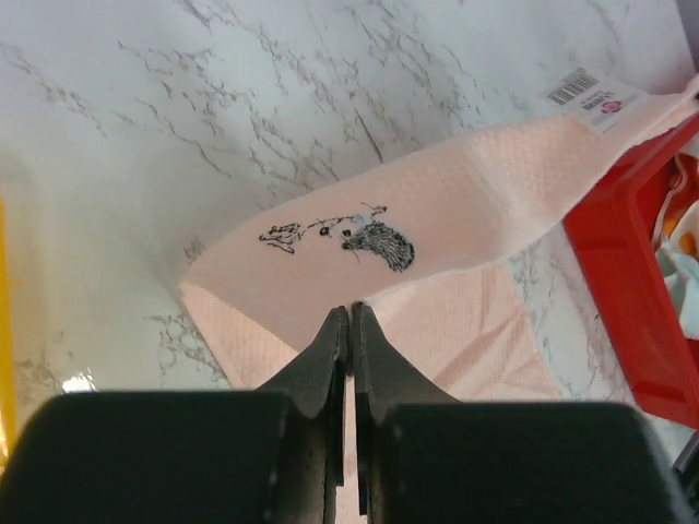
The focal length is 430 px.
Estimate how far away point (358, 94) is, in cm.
32.3
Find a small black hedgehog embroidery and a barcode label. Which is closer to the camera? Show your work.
Small black hedgehog embroidery: pixel (377, 241), depth ≈ 19.4 cm
Barcode label: pixel (595, 97), depth ≈ 22.9 cm
Compare the depths: 19.4 < 22.9
Answer: small black hedgehog embroidery
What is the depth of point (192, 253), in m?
0.265
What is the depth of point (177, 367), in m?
0.258
